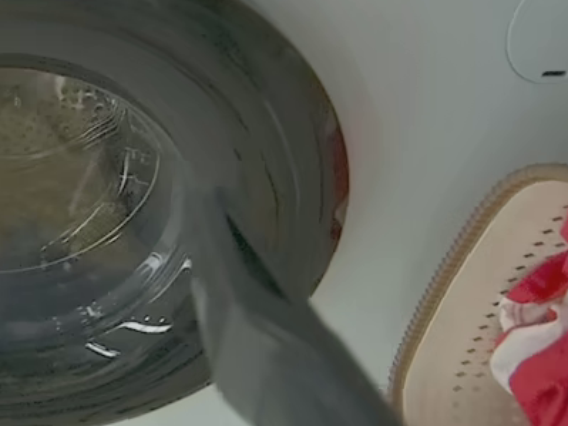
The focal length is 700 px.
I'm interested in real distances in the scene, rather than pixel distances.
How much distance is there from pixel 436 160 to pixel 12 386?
1.308 feet

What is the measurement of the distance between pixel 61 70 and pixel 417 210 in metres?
0.332

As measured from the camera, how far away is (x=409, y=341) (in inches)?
25.19

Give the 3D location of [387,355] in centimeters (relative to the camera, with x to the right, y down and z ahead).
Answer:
(9.1, 13.5, 75.8)

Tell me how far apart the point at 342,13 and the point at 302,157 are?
0.315 ft

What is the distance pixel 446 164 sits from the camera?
0.609 metres

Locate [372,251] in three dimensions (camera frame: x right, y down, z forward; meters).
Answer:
(0.067, 0.031, 0.649)

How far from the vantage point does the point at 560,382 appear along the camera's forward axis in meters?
0.570

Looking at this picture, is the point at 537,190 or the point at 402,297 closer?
the point at 537,190

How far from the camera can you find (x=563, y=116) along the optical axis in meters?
0.618

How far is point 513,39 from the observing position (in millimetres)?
550

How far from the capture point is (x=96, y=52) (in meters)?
0.398

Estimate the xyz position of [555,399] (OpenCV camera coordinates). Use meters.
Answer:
(0.179, 0.129, 0.588)

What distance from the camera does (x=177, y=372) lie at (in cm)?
62.9

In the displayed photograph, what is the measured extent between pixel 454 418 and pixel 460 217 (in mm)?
168

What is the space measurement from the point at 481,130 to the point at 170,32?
11.29 inches

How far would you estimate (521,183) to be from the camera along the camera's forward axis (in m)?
0.528

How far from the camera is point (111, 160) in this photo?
1.808 feet

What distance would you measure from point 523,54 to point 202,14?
26.3 centimetres

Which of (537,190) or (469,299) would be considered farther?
(469,299)
